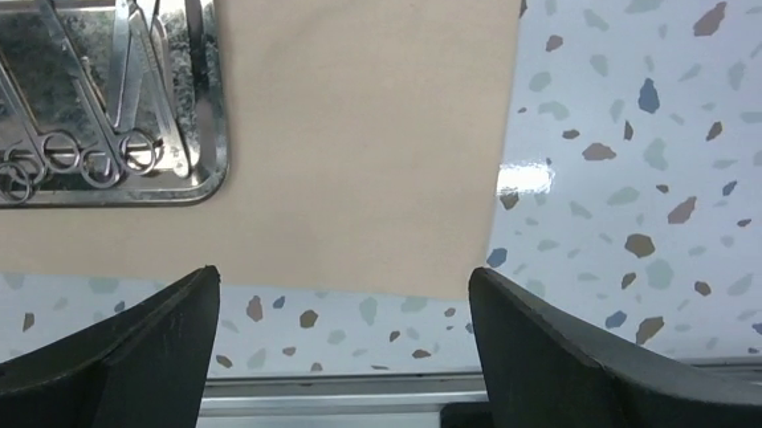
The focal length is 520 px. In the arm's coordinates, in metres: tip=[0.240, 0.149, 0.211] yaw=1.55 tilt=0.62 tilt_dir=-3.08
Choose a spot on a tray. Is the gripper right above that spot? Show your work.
Tray: pixel (82, 104)
Going straight down, the gripper lands at: (364, 169)
Offset right in the picture ≈ -0.181 m
Offset up in the picture ≈ 0.042 m
Picture right, in the arm's axes = (cos(yaw), sin(yaw)) = (cos(1.55), sin(1.55)) = (0.021, 1.000)
Picture up, in the arm's axes = (-sin(yaw), cos(yaw)) = (-1.000, 0.021)
Move = offset right · picture right + offset up · picture up = -0.181 · (0.021, 1.000) + 0.042 · (-1.000, 0.021) = (-0.046, -0.180) m
Goal = tip + move = (0.240, 0.149) + (-0.046, -0.180) = (0.194, -0.031) m
Length of the move = √((-0.046)² + (-0.180)²) = 0.186 m
Lined up (within 0.02 m)? 0.186 ≥ 0.02, so no
